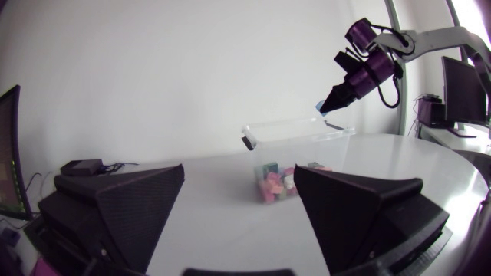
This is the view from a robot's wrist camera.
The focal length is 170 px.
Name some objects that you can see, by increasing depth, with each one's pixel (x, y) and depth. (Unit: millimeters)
1. clear plastic bin: [277, 147], 344 mm
2. green block: [272, 167], 376 mm
3. pink block: [271, 175], 383 mm
4. pink block: [268, 185], 392 mm
5. white block: [288, 180], 399 mm
6. pink block: [268, 197], 403 mm

